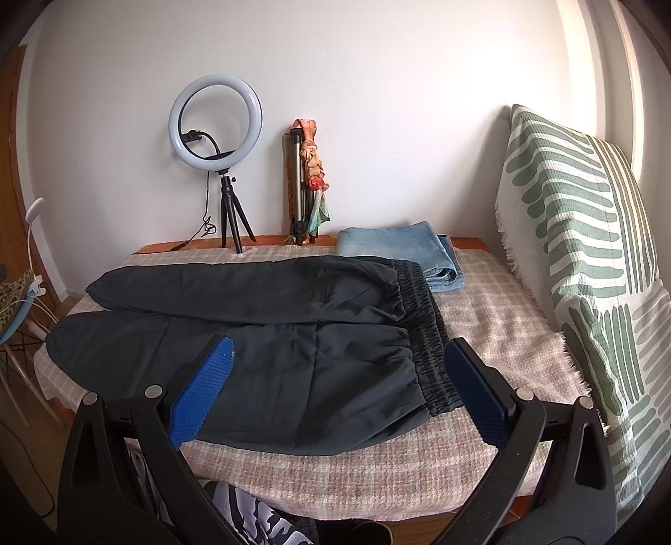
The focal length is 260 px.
Q: Tell me whether the spot at (365,254) is closer to the camera than the spot at (241,216). Yes or no?
A: Yes.
Q: What depth does the camera see the spot at (145,437) at, in cm?
A: 4.3
Q: How much greater is the camera distance to the spot at (499,250) than to the spot at (550,198), in cm?
A: 32.3
Q: Pick the farther one: the spot at (194,211) or the spot at (452,90).
A: spot at (194,211)
